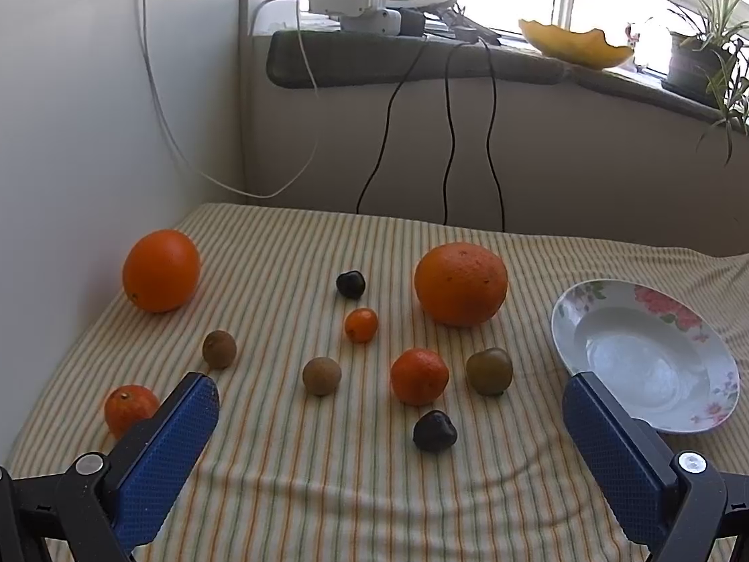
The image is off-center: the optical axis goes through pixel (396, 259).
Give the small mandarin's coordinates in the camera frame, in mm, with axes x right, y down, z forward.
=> (-155, 90, 198)
